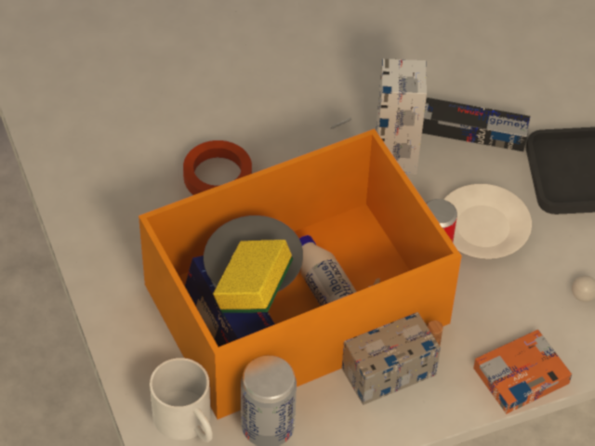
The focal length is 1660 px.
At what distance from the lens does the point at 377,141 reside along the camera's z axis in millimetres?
2445

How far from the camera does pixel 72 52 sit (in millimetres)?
2773

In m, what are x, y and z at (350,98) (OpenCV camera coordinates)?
(0.086, -0.204, 2.723)

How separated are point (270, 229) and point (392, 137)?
284 millimetres

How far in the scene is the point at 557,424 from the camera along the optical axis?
3.179m

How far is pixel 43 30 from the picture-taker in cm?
280.3

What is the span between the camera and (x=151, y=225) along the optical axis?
2368 millimetres

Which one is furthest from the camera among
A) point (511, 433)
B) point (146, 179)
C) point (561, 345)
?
point (511, 433)

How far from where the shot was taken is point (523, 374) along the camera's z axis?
2.371 m

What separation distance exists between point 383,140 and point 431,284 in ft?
1.030

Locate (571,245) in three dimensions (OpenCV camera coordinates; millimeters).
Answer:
(421, 35, 2549)

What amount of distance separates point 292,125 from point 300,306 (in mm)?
357

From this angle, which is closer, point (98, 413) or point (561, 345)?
point (561, 345)

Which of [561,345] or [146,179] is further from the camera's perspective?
[146,179]

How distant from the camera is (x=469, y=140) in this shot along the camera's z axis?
8.754ft

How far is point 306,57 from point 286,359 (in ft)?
2.175

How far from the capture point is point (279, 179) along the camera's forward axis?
2.430 metres
